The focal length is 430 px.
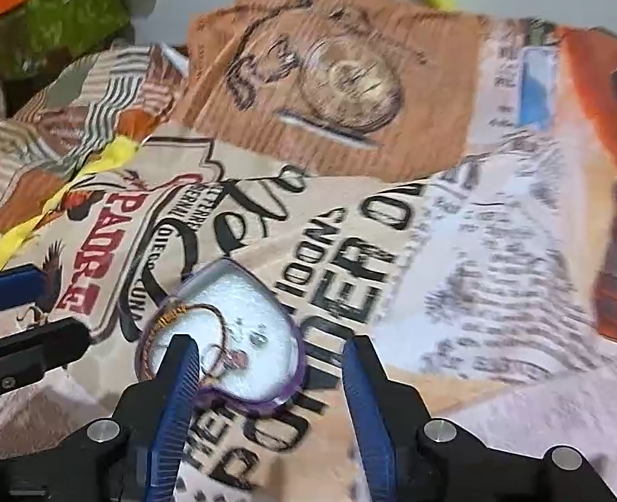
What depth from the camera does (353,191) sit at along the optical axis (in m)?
0.407

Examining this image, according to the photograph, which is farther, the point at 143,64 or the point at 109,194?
the point at 143,64

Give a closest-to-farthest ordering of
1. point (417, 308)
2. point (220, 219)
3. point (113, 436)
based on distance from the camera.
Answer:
point (113, 436) < point (417, 308) < point (220, 219)

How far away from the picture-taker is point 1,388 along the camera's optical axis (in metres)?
0.110

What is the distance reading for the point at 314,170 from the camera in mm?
462

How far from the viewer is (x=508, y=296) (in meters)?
0.266

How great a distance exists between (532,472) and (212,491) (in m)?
0.196

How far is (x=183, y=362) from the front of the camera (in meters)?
0.105

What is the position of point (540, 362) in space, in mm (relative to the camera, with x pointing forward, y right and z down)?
(219, 134, 63)

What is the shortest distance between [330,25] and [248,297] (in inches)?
15.89

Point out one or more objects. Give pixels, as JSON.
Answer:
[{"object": "threaded bracelet", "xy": [174, 321]}]

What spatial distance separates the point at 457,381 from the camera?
22.8 centimetres

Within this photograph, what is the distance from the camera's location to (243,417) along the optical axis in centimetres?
25.1

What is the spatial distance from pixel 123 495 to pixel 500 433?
0.195 meters

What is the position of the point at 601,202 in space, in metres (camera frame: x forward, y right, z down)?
(0.342, 0.278, -0.043)

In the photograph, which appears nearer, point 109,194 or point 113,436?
point 113,436

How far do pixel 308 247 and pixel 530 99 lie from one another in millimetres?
416

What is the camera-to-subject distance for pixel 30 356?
124 millimetres
